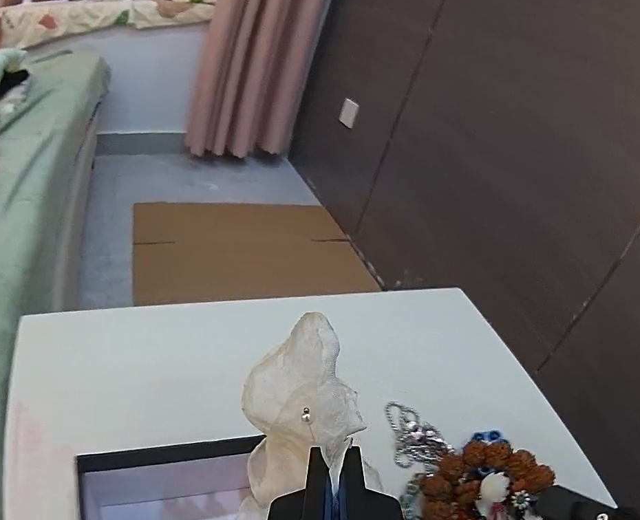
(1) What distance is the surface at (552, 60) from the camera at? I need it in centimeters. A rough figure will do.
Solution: Maybe 69 centimetres.
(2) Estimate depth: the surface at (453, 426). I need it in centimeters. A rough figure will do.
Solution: Roughly 30 centimetres from the viewpoint.
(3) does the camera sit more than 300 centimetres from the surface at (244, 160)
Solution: nope
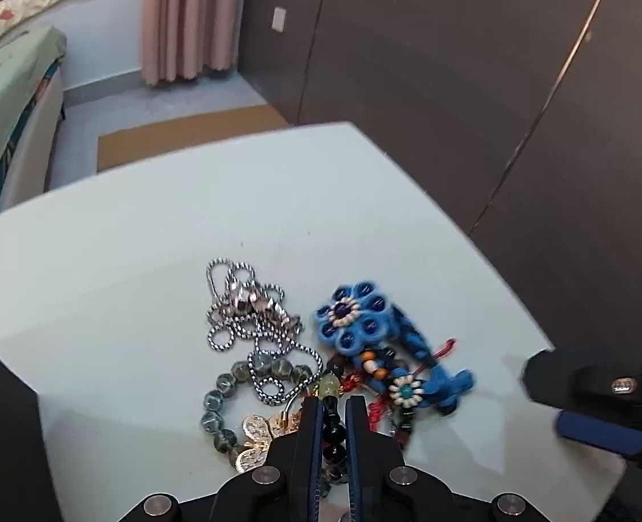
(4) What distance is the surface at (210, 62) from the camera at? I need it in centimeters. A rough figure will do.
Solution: Maybe 137 centimetres.
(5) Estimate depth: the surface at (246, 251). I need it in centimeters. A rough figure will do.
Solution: Roughly 20 centimetres from the viewpoint.
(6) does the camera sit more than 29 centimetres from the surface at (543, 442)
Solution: nope
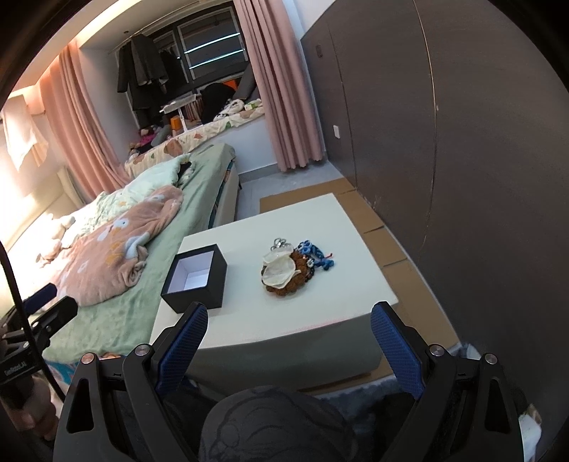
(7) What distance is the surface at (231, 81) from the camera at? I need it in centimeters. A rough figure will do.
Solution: Maybe 198 centimetres.
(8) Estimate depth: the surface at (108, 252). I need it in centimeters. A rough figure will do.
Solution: Roughly 50 centimetres from the viewpoint.
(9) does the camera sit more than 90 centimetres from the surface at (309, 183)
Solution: yep
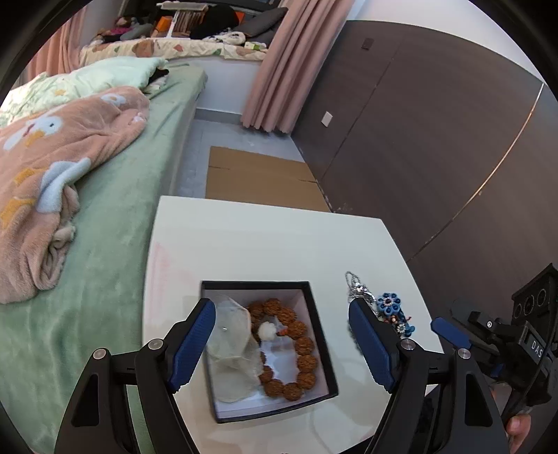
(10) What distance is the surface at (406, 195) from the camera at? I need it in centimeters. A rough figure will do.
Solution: Maybe 73 centimetres.
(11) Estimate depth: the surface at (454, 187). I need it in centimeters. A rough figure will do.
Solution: Roughly 53 centimetres from the viewpoint.
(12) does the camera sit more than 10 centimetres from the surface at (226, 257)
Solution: yep
